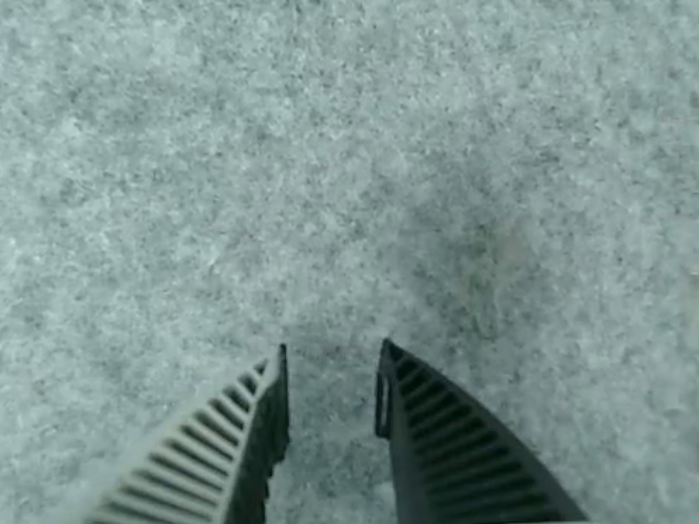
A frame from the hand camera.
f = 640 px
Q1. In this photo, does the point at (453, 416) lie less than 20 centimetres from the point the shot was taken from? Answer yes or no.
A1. yes

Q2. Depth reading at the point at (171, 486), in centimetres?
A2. 8.7

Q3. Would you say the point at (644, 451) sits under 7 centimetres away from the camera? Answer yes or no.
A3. no

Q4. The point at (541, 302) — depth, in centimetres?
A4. 15.6

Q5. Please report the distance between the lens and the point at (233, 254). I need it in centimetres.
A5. 14.1

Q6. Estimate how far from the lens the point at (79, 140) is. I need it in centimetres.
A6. 13.5

